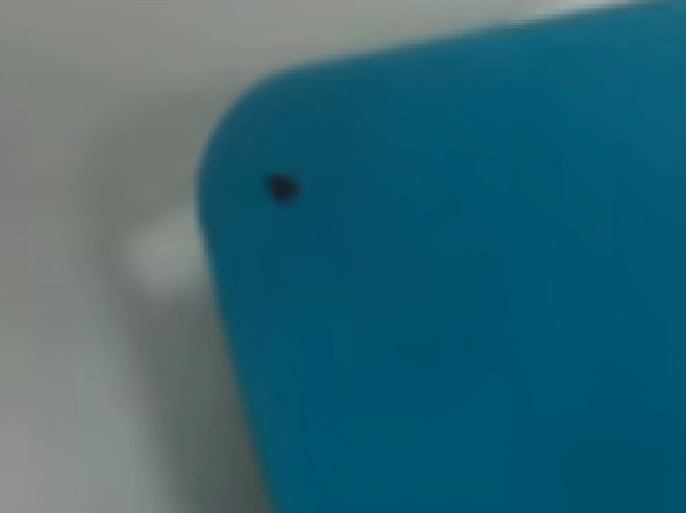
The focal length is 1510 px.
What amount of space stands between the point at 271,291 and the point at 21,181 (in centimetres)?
4.3

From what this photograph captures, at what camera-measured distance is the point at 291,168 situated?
0.396 feet

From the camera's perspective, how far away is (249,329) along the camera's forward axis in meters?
0.12

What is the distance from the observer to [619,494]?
0.12 metres

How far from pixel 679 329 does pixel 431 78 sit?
0.090 feet

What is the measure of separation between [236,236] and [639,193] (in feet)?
0.10

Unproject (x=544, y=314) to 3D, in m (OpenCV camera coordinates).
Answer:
(0.016, 0.004, 0.118)

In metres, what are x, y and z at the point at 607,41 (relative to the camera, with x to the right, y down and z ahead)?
(0.020, -0.016, 0.116)

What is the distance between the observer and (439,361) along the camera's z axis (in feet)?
0.39

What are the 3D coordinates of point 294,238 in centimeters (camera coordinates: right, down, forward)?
(-0.4, -0.1, 12.1)

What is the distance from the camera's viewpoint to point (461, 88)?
11.8 cm

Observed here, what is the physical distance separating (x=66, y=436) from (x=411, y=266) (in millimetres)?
49

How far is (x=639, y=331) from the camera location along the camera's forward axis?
0.12m

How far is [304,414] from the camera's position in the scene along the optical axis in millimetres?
121

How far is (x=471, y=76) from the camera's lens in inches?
4.65

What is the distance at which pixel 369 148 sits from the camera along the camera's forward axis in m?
0.12

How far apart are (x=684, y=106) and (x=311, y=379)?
3.6cm
